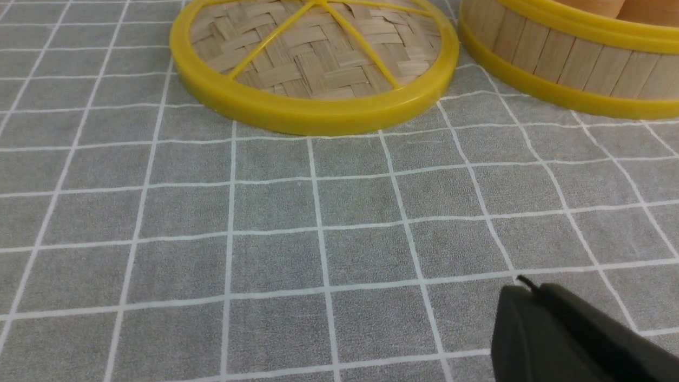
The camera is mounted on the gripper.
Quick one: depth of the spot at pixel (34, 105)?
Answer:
11.7 in
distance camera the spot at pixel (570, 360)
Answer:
3.4 in
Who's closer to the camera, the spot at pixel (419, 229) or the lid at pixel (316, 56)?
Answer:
The spot at pixel (419, 229)
